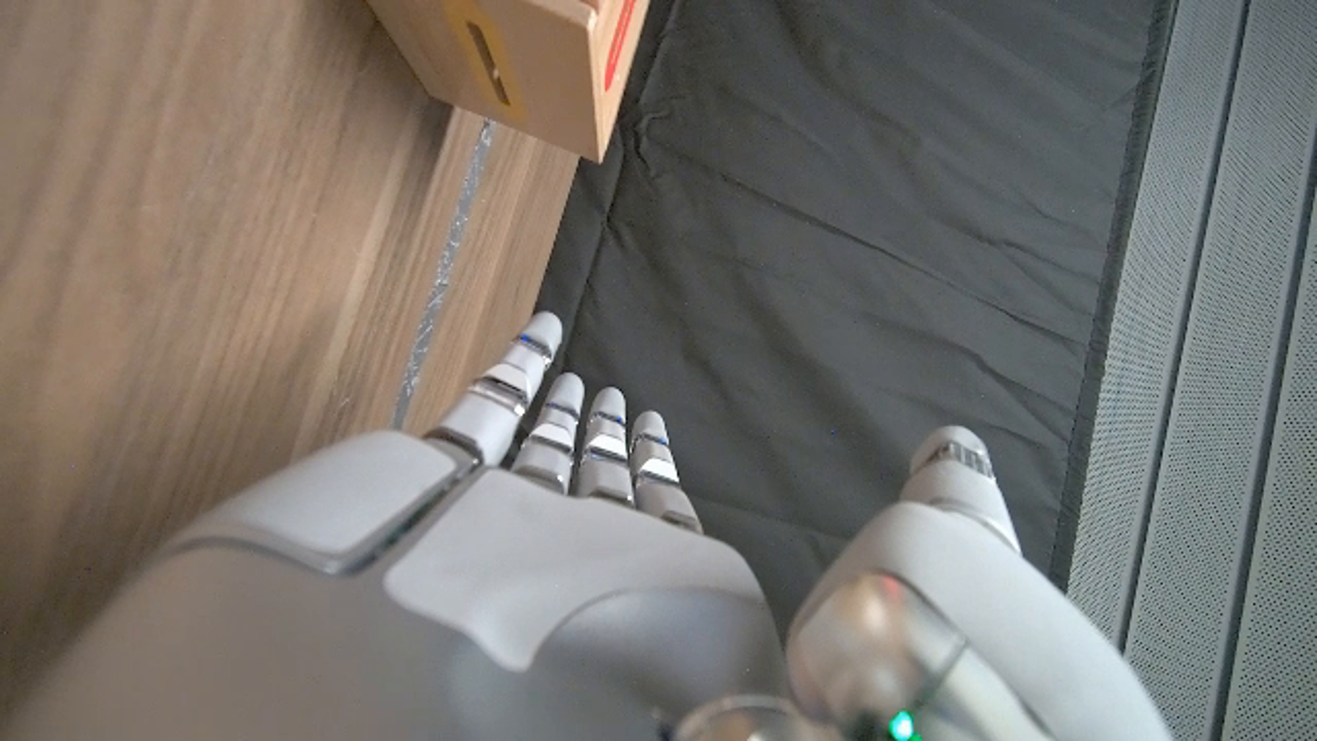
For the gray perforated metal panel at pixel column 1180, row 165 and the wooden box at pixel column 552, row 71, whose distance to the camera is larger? the gray perforated metal panel
